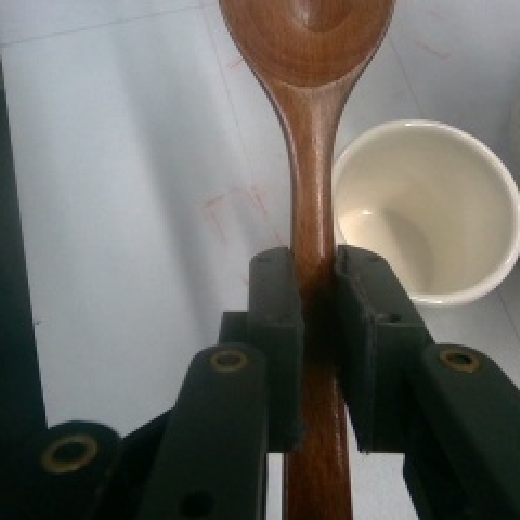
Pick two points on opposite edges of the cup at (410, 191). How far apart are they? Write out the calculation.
Real size: about 6.2 cm
Endpoints: (349, 143), (509, 269)
Size in the image = sqrt((509 - 349)^2 + (269 - 143)^2) = 204 px
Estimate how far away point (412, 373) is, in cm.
7.0
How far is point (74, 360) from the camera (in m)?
0.197
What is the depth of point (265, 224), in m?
0.218
